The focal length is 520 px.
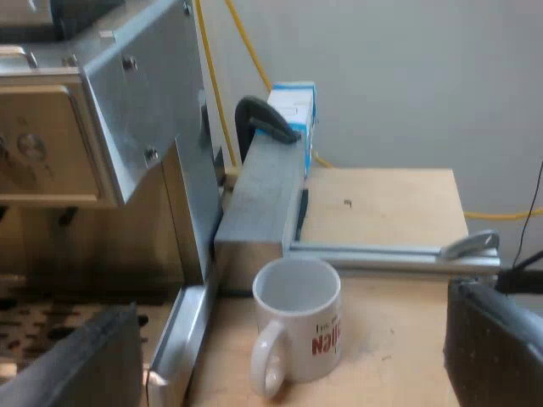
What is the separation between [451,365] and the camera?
4.12 inches

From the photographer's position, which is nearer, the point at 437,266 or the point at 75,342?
the point at 75,342

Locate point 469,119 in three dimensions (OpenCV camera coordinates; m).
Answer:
(0.427, -0.211, 1.171)

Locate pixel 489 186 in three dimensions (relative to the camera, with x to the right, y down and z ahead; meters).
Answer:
(0.505, -0.064, 1.250)

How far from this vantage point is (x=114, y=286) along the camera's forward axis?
547 mm

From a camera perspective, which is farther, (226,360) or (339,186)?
(339,186)

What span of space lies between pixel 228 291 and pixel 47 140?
0.32m

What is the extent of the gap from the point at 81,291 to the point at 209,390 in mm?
172

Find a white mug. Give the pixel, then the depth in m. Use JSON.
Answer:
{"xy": [301, 326], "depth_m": 0.454}

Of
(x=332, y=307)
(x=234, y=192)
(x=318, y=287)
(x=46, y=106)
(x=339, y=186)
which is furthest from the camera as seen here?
(x=339, y=186)

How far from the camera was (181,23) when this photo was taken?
48.1cm

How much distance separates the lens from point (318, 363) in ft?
1.60

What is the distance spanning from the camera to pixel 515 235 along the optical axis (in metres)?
1.31

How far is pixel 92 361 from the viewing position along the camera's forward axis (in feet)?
0.27

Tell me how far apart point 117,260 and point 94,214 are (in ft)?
0.19

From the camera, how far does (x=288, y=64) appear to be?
117.7cm

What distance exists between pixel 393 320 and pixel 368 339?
0.04 metres

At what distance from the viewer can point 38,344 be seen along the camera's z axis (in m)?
0.49
